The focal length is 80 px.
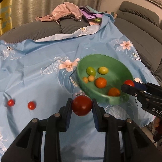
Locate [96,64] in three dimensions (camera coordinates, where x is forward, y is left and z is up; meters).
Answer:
(0.327, -0.068, 0.072)

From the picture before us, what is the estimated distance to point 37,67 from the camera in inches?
12.31

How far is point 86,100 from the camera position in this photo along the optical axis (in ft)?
0.348

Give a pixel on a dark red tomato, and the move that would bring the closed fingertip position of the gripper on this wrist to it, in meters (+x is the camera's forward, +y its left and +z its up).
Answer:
(82,105), offset (-0.029, 0.002, 0.002)

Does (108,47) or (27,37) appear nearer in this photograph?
(27,37)

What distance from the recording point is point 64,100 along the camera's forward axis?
24.2 centimetres

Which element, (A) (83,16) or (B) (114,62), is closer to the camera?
(B) (114,62)

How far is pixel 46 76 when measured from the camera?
28.5 cm

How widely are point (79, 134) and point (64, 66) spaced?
248mm

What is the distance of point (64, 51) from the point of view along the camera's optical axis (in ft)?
1.354

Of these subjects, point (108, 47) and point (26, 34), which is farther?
point (108, 47)

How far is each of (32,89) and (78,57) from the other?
248 mm

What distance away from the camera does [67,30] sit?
1.637ft

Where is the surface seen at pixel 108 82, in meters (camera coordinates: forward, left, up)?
(0.308, -0.118, -0.005)

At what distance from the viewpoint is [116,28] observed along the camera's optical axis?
55.5cm

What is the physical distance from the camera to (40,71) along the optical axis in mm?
273

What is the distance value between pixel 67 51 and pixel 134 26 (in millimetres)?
809

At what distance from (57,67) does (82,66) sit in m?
0.106
